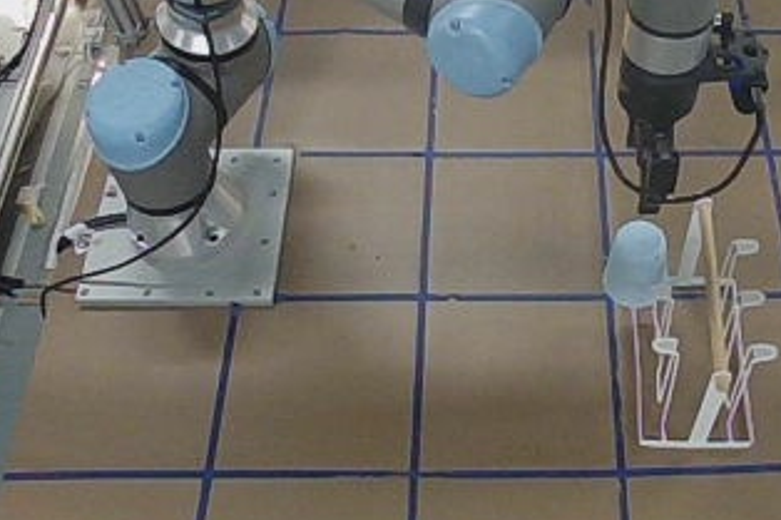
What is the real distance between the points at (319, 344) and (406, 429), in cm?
16.5
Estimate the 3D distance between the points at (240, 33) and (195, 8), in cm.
6.6
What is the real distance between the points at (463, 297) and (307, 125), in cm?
37.6
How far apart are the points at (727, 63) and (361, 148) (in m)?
0.631
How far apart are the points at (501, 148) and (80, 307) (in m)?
0.599
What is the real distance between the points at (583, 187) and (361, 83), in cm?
37.8
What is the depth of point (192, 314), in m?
1.174
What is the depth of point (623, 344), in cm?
114.8
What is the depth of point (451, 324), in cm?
116.4
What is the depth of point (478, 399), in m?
1.115
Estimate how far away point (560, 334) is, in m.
1.155
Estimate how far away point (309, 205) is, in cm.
126.0
